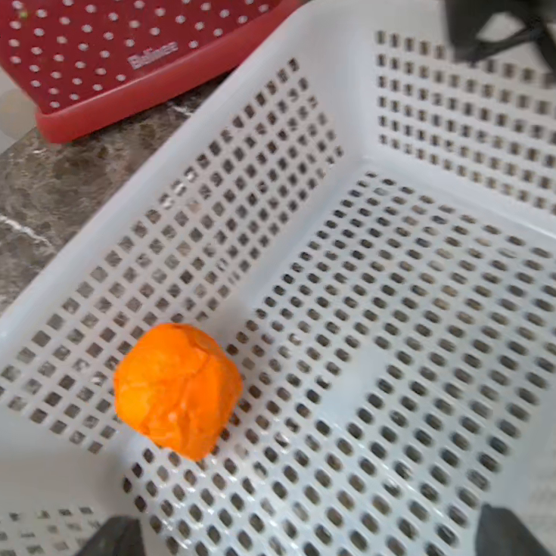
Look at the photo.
the depth at the basket at [474, 287] (centimetres)? Return JSON.
=> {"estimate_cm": 30.3}
Find the true width of the orange at [177, 379]. In centimetres, please. Return JSON.
=> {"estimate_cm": 6.3}
Estimate the distance that separates the orange at [177, 379] and the basket at [474, 287]. In centimetres, please. Return JSON.
=> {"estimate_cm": 17.7}
